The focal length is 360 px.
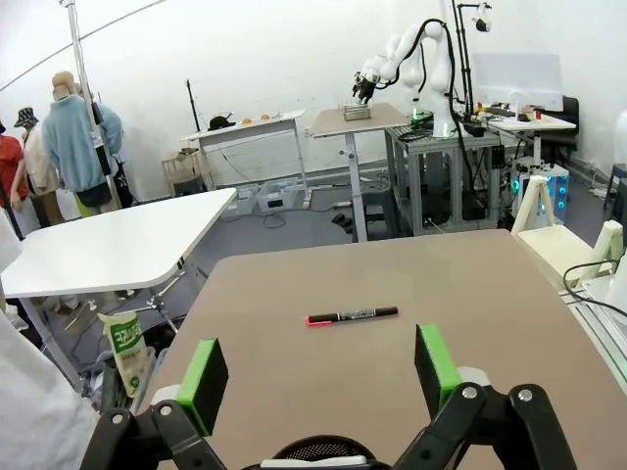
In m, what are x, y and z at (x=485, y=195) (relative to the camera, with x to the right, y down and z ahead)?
(1.220, -0.341, 2.357)

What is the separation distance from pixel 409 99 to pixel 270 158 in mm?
1739

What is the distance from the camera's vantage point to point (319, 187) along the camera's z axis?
386.7 cm

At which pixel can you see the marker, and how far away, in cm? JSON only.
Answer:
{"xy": [351, 315], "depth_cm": 49.9}

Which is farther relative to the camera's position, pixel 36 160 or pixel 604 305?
pixel 36 160

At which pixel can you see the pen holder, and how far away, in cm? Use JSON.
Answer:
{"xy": [323, 450], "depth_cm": 23.3}

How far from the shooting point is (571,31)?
98.91 inches

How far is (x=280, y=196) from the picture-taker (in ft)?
11.154

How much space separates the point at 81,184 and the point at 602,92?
4516mm

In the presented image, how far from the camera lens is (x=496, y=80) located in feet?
6.413

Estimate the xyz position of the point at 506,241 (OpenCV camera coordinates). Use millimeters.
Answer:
(361, -2, 613)

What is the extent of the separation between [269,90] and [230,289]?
365.6 cm

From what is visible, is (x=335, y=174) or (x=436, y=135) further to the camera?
(x=335, y=174)

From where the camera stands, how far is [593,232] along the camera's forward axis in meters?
2.215

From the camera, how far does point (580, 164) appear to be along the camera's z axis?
3051mm

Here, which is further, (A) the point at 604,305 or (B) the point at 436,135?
(B) the point at 436,135

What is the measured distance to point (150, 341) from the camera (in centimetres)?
185.5

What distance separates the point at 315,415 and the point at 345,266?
311 millimetres

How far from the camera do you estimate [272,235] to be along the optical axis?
2999mm
